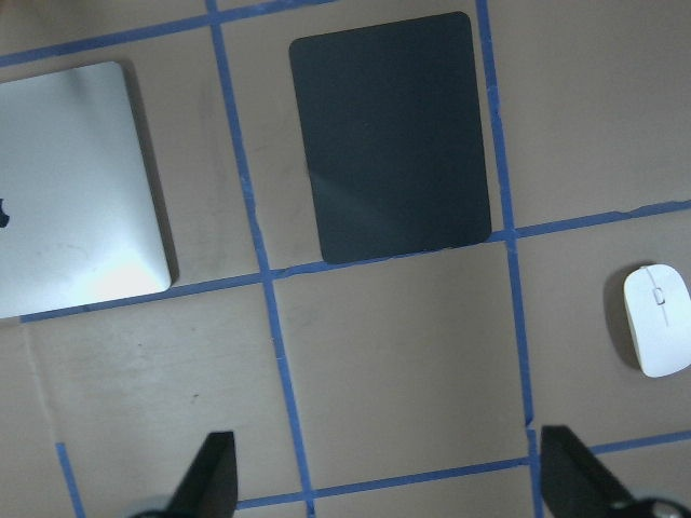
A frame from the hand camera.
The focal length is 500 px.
Q1. The gripper needs to line up with the mouse; what side-to-side move does that take in millimetres? No need to be exact. Leave out the unit. Positive means right.
A1. 280

Q2. In gripper-forward terms, how far away is the mouse from the tips in millimetres? No need to be exact. Leave out the unit.
A2. 318

